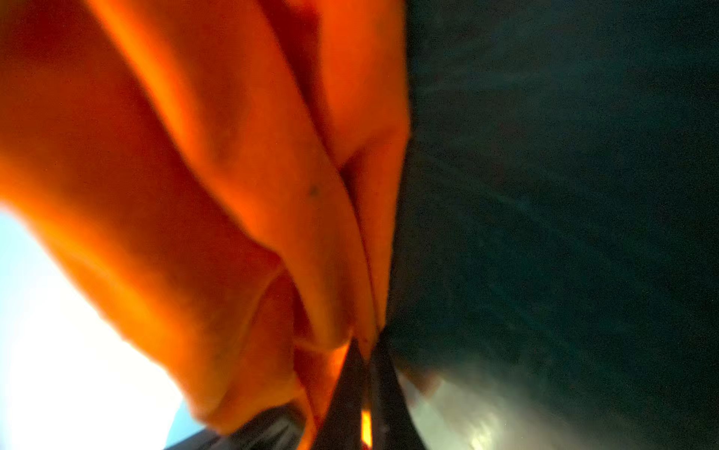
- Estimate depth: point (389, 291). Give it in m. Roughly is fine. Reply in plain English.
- Roughly 0.09 m from the viewpoint.
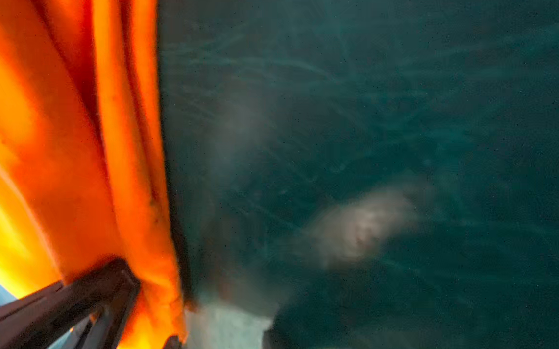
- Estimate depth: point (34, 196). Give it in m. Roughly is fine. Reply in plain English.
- Roughly 0.08 m from the viewpoint.
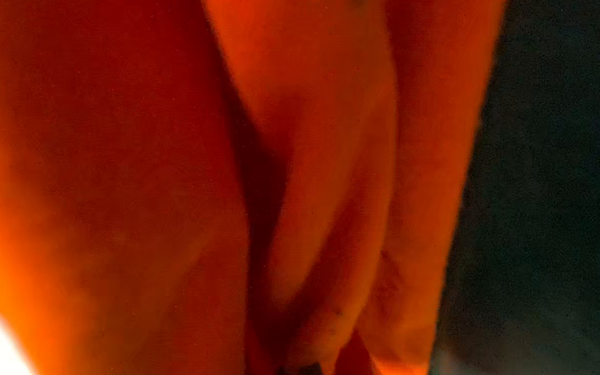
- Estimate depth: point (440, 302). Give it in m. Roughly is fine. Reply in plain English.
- Roughly 0.08 m from the viewpoint.
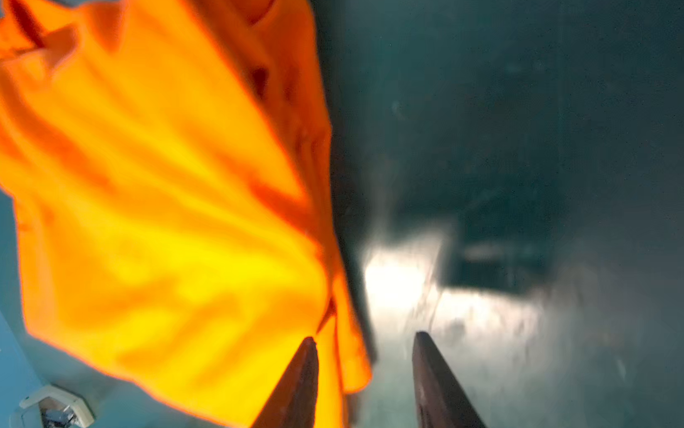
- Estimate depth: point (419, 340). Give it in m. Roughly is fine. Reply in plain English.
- Roughly 0.09 m from the viewpoint.
